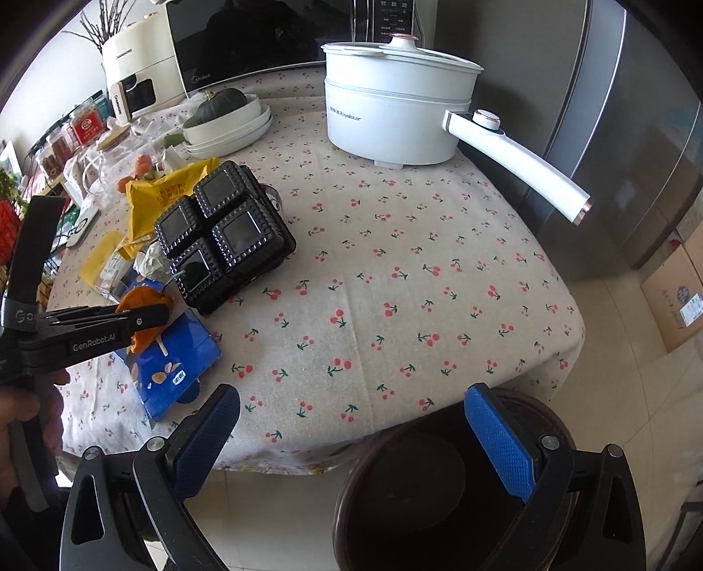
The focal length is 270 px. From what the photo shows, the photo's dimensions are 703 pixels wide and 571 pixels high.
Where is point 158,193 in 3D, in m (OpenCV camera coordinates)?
(-0.214, -0.128, 0.220)

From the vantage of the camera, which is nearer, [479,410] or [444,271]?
[479,410]

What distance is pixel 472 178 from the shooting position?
1.159 ft

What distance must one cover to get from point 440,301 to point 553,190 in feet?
0.603

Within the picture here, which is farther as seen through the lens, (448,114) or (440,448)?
(440,448)

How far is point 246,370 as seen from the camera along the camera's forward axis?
200 millimetres

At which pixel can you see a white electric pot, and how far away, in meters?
(395, 114), 0.272 meters

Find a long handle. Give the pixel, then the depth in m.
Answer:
[519, 162], 0.229 m

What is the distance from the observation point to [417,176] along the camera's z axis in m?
0.343

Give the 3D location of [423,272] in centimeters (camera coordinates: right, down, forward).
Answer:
(6.8, -3.5, 25.4)

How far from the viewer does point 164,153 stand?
0.213m

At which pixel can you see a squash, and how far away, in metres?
(224, 102), 0.320 metres

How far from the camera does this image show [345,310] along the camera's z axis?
0.750 ft

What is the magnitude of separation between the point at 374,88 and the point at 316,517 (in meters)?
0.672

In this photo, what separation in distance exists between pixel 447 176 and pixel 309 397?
348mm

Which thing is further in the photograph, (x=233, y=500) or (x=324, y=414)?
(x=233, y=500)

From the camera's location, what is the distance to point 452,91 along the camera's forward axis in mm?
242

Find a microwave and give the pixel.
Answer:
(263,34)

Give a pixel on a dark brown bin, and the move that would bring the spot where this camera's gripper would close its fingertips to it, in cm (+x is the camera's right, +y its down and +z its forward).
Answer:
(439, 491), offset (15.7, 29.8, 26.6)

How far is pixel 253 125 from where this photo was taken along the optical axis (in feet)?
1.162

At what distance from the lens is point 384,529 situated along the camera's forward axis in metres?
0.360

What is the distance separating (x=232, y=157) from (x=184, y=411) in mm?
398
